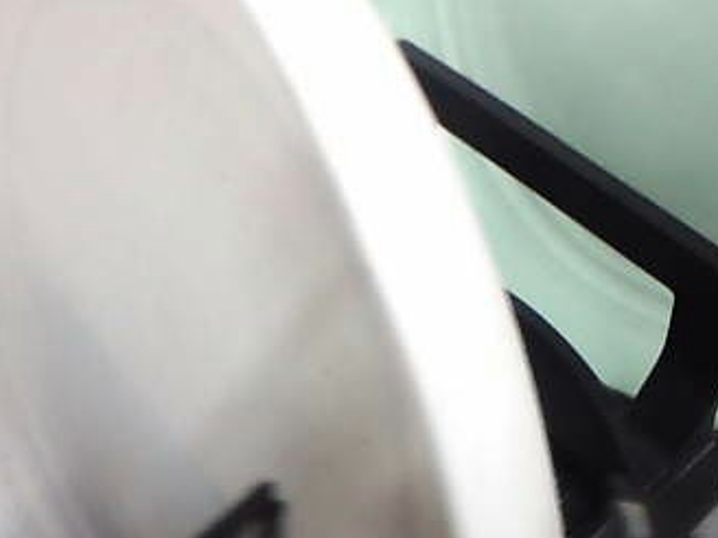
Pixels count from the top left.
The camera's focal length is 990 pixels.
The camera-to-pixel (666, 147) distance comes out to 0.243 m.
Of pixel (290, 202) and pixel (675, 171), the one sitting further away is pixel (675, 171).
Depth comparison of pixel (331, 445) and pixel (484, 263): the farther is pixel (331, 445).
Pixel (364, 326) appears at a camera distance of 0.119 m.
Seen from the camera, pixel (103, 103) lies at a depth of 0.156 m.
